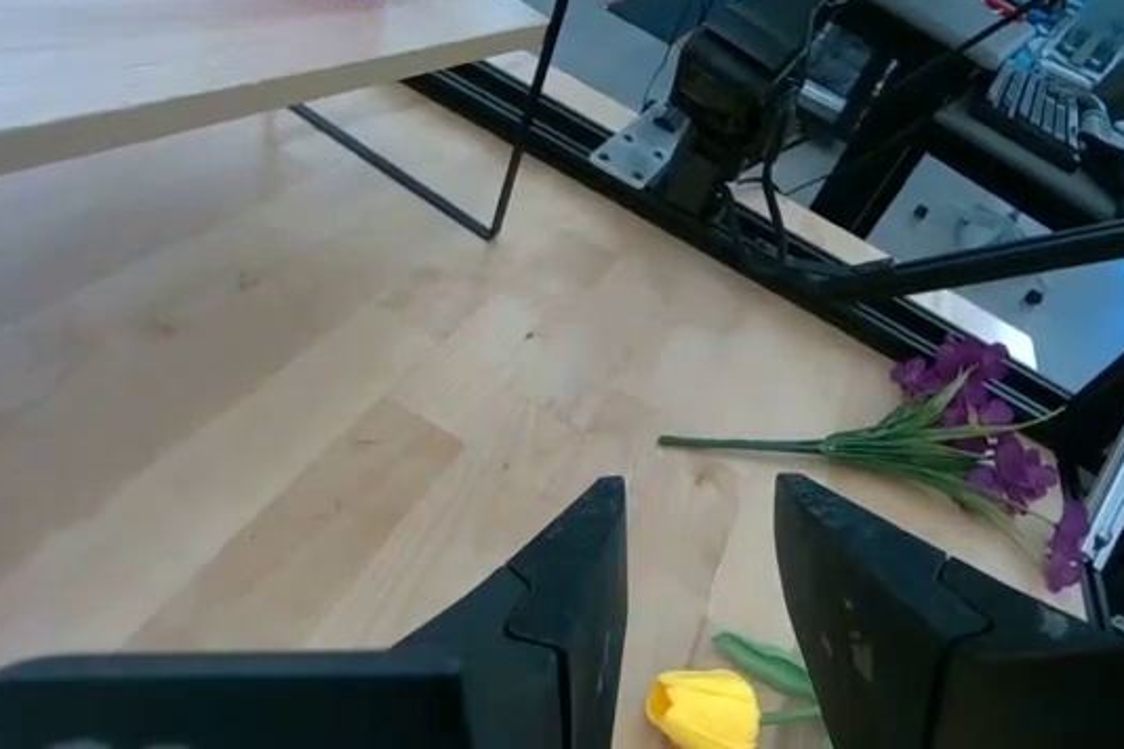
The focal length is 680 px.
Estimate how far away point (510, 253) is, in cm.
45.4
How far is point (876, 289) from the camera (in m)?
0.525
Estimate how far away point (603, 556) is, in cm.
7.6
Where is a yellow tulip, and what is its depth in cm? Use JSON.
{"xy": [704, 710], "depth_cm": 26.5}
